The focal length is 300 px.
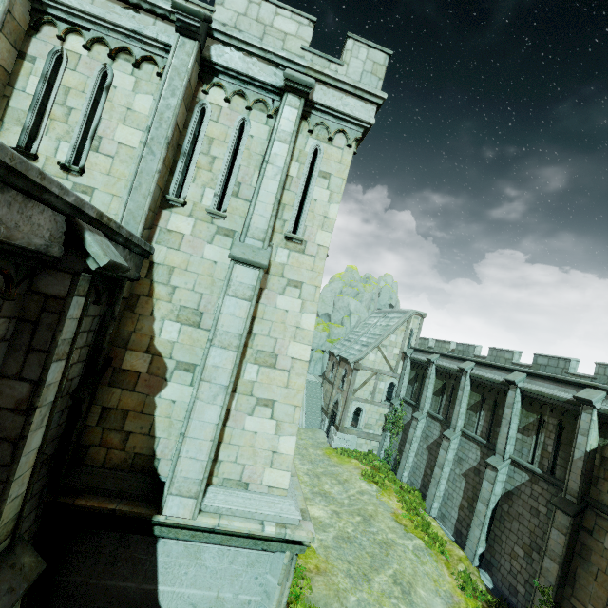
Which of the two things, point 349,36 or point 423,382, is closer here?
point 349,36

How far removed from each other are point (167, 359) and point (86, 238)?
11.5ft

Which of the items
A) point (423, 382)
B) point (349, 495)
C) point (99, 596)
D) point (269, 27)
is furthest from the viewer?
point (423, 382)

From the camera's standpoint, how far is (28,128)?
6.64 metres

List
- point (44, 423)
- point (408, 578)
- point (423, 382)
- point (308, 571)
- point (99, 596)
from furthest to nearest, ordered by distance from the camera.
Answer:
point (423, 382), point (408, 578), point (308, 571), point (99, 596), point (44, 423)

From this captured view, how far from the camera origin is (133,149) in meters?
7.01

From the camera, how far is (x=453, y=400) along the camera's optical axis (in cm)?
2077

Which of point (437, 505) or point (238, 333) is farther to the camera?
point (437, 505)

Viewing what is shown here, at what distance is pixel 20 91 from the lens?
6629 mm

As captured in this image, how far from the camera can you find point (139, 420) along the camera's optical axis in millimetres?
6551

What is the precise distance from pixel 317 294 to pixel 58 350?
5.14 metres

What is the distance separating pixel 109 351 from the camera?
6.55 meters

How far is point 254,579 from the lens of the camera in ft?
21.7

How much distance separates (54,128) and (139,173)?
2303 millimetres

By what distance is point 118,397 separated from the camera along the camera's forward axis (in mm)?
6516

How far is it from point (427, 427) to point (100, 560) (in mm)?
21402

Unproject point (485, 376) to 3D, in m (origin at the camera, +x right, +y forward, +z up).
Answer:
(10.96, 18.31, -4.38)

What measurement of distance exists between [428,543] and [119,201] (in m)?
19.7

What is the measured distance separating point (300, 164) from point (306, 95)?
5.16 feet

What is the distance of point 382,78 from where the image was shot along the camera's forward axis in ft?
26.0

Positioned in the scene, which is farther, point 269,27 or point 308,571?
point 308,571

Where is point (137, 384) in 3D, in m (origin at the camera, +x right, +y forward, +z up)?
(-3.63, 6.61, -1.75)

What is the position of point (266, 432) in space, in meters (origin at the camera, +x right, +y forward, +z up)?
(-0.87, 7.04, -2.98)
